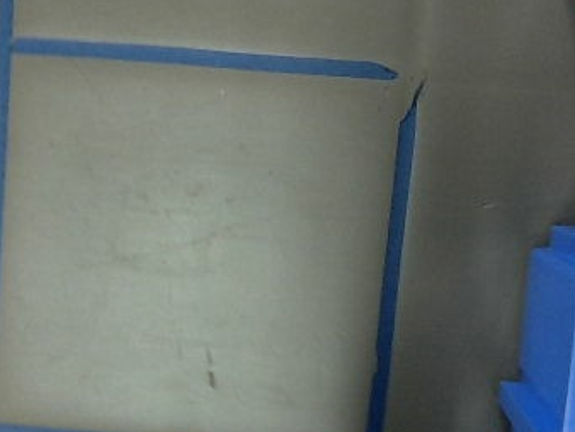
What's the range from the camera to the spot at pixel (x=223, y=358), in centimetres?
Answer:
About 48 cm from the camera.
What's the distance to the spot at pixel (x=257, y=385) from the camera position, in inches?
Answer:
Estimated at 19 in.
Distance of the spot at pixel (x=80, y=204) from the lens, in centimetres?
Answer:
It's about 48 cm away.
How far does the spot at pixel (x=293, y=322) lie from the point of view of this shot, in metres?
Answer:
I'd say 0.48 m.
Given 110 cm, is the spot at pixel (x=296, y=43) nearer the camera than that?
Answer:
Yep
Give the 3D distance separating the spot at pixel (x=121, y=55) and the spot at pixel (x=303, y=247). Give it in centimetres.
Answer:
It's about 16 cm.
